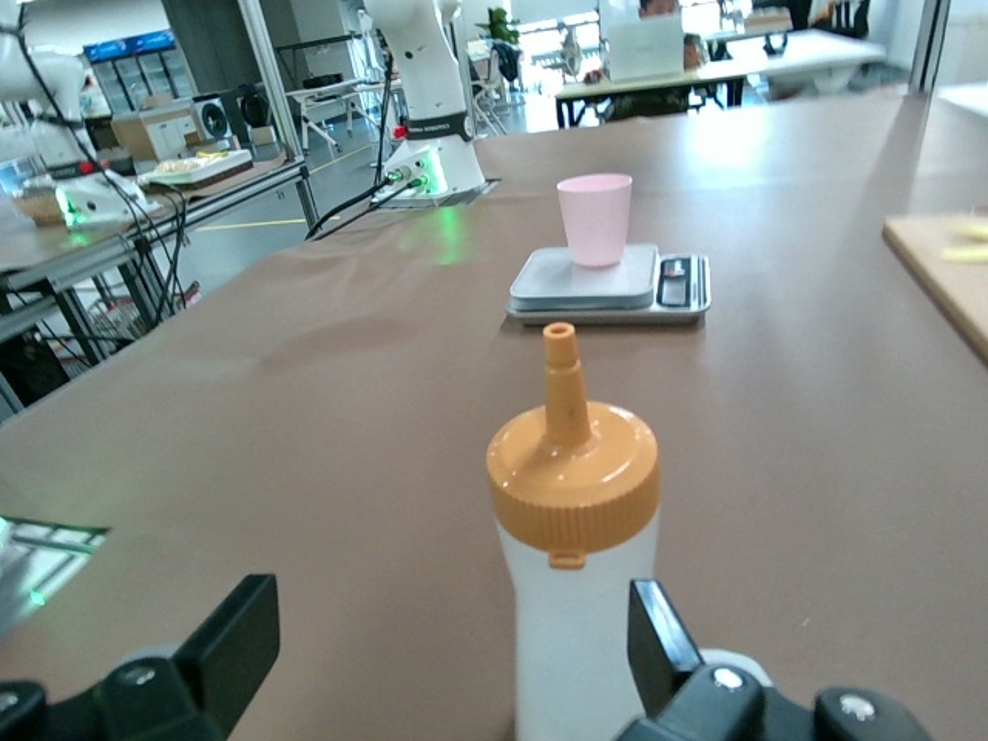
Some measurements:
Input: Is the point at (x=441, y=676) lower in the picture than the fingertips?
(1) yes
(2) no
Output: 1
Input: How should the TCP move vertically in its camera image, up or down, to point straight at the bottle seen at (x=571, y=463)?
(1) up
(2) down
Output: 1
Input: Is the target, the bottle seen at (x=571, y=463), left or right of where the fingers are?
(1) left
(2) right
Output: 2
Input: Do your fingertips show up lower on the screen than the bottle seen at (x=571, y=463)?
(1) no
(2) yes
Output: 2
